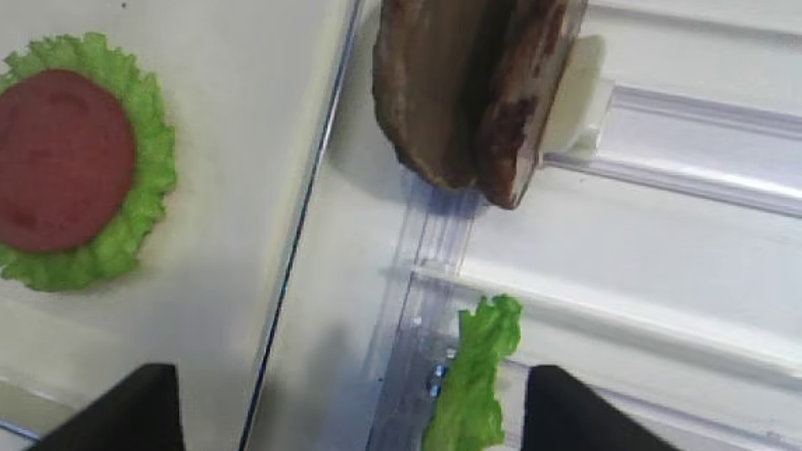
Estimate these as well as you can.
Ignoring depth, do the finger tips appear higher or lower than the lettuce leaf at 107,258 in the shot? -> In the shot, the finger tips appear lower than the lettuce leaf at 107,258.
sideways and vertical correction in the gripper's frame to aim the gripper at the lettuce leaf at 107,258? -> Move the gripper 10.9cm left and 4.3cm down.
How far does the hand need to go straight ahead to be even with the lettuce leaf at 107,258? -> I'd say 17.7cm.
